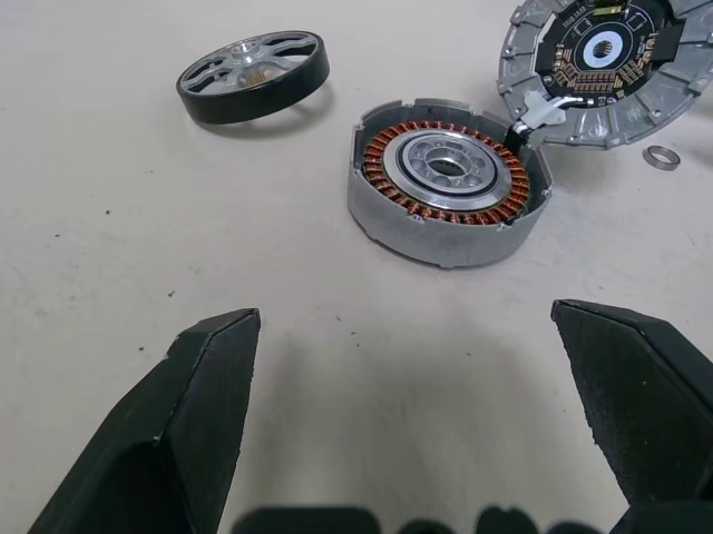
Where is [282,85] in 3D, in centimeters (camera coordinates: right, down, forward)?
(-3.4, -8.4, 20.0)

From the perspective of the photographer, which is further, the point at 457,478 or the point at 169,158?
the point at 169,158

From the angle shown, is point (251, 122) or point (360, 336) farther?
point (251, 122)

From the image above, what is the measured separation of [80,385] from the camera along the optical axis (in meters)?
0.138

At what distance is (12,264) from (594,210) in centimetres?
25.1

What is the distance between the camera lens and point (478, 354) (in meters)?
0.158

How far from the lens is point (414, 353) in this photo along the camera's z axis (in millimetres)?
156

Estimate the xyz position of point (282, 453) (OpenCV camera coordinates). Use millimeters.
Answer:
(-22, 54, 129)

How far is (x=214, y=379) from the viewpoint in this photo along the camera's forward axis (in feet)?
0.248

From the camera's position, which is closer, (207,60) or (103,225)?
(103,225)

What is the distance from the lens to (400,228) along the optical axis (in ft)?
0.557

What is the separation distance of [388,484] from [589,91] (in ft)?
0.569

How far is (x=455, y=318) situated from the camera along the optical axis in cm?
16.7

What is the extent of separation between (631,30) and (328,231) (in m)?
0.143

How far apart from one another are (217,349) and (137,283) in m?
0.103

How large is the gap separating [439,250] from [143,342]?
11.1 cm

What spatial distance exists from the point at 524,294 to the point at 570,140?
0.069 m

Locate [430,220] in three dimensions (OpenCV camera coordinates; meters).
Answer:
(0.027, -0.018, 0.161)

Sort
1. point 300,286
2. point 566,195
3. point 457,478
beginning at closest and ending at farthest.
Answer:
point 457,478 < point 300,286 < point 566,195

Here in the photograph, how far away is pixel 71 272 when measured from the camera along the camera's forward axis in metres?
0.164

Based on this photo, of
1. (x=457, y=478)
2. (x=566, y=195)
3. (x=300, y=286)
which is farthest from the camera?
(x=566, y=195)

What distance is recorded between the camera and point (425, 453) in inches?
5.25

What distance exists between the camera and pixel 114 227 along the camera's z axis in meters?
0.178
